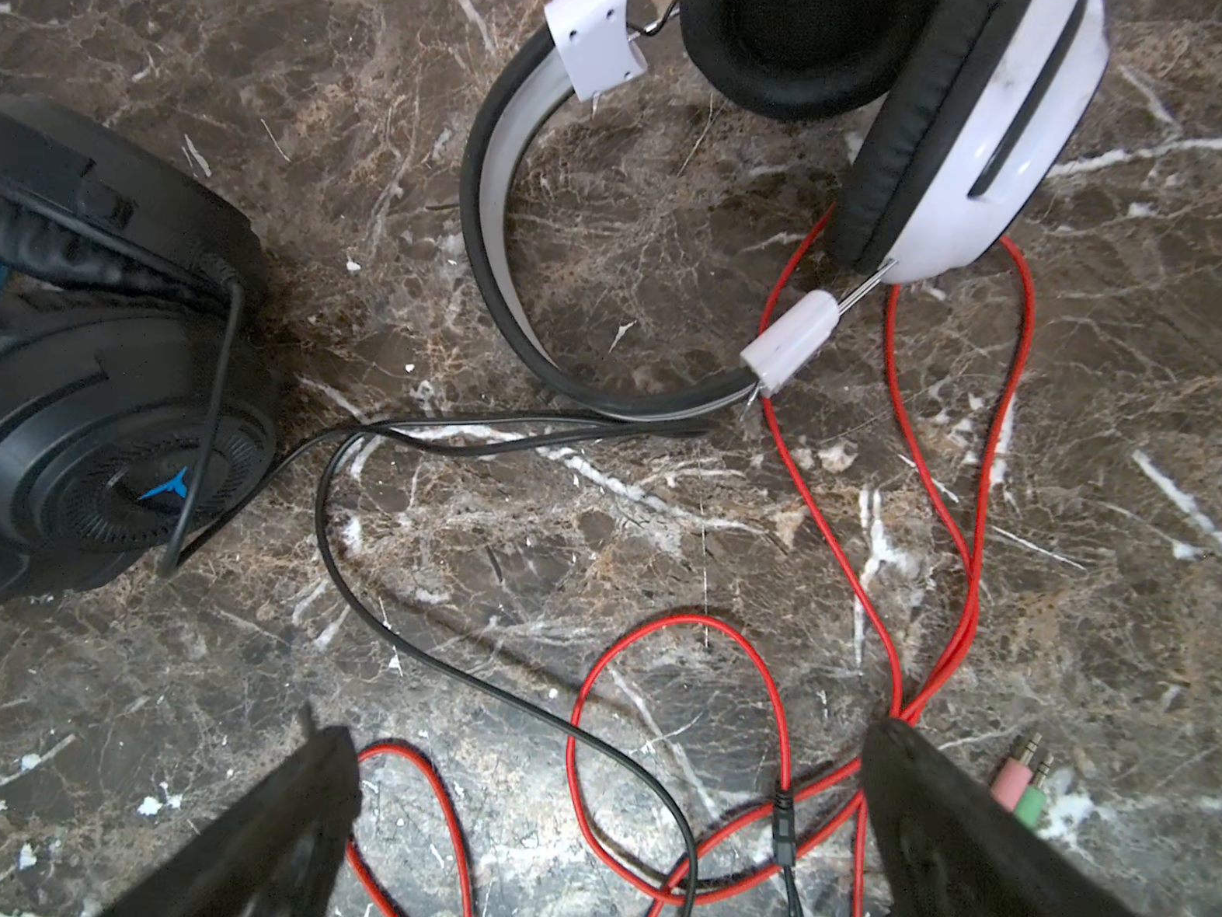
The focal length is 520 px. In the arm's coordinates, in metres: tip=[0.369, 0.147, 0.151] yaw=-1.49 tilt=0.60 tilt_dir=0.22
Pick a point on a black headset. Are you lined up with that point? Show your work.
Black headset: pixel (63, 403)
Going straight down, the gripper lands at: (637, 613)
Gap right in the picture ≈ -0.174 m
Gap up in the picture ≈ 0.073 m
Picture right, in the arm's axes = (cos(yaw), sin(yaw)) = (cos(-1.49), sin(-1.49)) = (0.081, -0.997)
Picture up, in the arm's axes = (-sin(yaw), cos(yaw)) = (0.997, 0.081)
Move = gap right × picture right + gap up × picture up = -0.174 × (0.081, -0.997) + 0.073 × (0.997, 0.081) = (0.059, 0.179) m
Goal = tip + move = (0.369, 0.147) + (0.059, 0.179) = (0.428, 0.326) m
Distance to move = √(0.059² + 0.179²) = 0.188 m
Lined up (within 0.02 m)? 0.188 ≥ 0.02, so no
